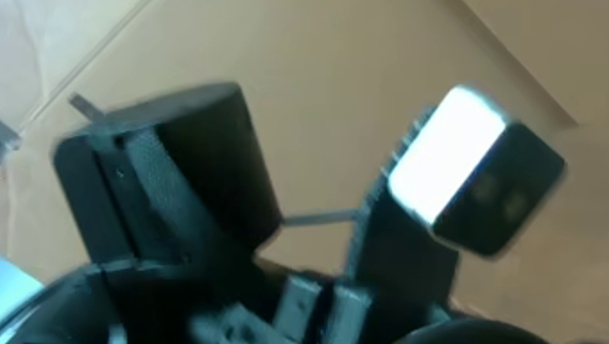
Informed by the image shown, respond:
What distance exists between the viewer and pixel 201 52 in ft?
3.214

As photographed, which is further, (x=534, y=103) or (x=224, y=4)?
(x=534, y=103)

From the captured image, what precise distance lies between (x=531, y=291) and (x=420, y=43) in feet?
1.597

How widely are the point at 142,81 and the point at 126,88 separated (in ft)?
0.089

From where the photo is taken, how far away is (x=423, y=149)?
7.03 inches

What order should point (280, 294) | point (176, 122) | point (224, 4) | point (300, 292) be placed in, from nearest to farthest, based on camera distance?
point (300, 292)
point (176, 122)
point (280, 294)
point (224, 4)

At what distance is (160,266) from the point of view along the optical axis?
219 mm

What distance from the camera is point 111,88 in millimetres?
960

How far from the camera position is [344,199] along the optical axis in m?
1.001

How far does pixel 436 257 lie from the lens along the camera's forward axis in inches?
8.12

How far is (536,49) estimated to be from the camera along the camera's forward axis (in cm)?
91.5

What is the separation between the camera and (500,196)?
0.173 metres

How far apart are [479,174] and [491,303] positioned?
2.348 ft

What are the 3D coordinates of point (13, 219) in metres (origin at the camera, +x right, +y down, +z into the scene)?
(-0.442, 0.075, 0.944)

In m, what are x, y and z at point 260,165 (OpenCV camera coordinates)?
(-0.016, -0.002, 0.224)

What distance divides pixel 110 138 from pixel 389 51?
87.1 cm

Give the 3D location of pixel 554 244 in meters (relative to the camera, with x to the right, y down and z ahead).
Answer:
(0.355, 0.102, 0.786)

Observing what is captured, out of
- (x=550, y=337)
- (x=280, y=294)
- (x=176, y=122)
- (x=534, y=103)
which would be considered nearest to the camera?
(x=176, y=122)

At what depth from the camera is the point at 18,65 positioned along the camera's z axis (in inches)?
37.13

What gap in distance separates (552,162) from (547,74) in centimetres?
85.4

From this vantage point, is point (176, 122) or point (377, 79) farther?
point (377, 79)

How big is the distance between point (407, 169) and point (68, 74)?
0.877 metres

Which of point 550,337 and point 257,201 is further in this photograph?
point 550,337
